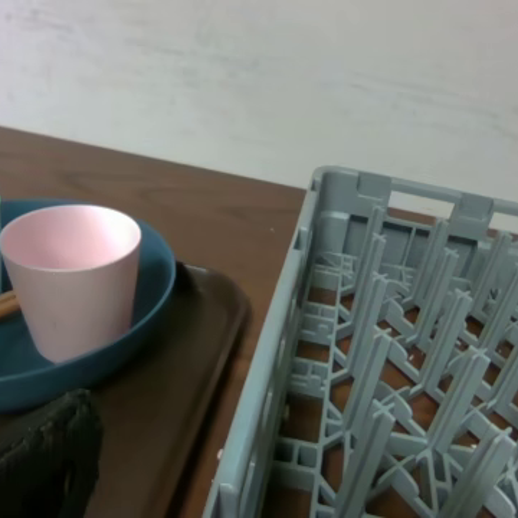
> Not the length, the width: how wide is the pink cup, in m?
0.068 metres.
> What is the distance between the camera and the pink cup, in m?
0.302 metres.
